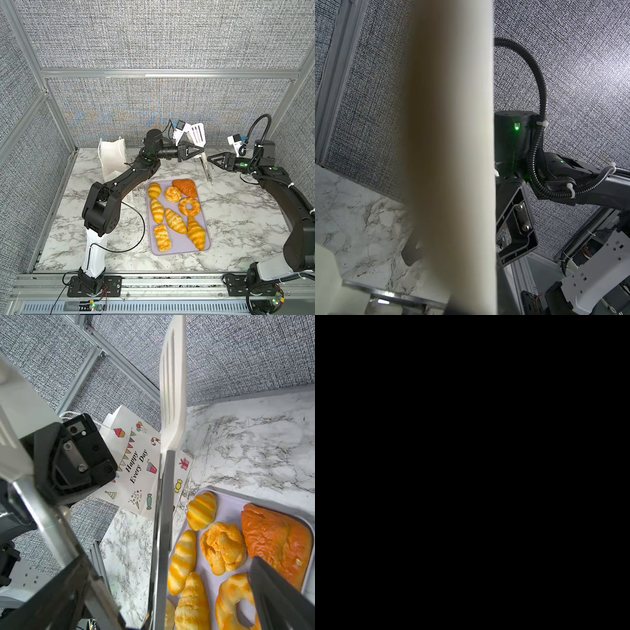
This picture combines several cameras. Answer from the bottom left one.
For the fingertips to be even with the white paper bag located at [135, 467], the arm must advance 334 mm.
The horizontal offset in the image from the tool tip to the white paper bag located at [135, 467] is 81 mm left.
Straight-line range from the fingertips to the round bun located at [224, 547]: 256 mm.
